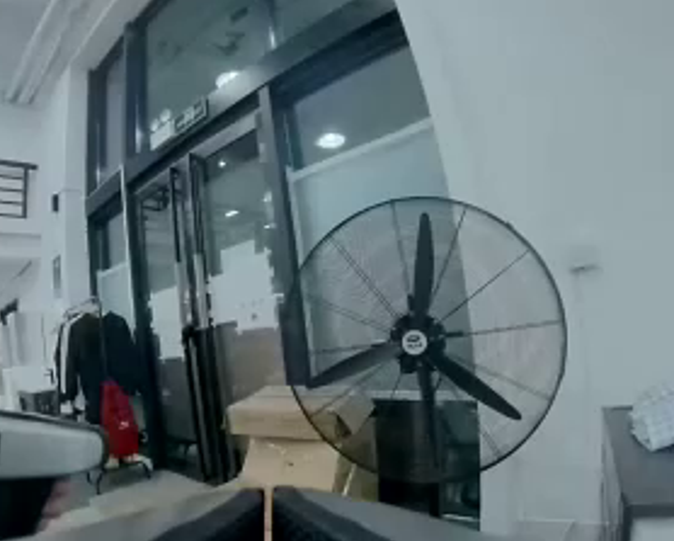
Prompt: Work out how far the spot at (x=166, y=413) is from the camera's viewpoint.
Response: The camera is 103.9 in from the spot at (x=166, y=413).

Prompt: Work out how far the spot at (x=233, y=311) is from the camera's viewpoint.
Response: The camera is 88.3 in from the spot at (x=233, y=311).

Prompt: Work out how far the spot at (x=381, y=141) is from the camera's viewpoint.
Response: The camera is 70.5 in from the spot at (x=381, y=141).

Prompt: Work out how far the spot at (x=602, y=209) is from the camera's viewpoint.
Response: The camera is 40.2 in from the spot at (x=602, y=209).

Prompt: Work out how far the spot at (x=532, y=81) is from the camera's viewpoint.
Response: The camera is 44.3 in from the spot at (x=532, y=81).

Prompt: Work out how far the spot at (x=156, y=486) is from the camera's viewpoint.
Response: The camera is 86.8 in from the spot at (x=156, y=486).

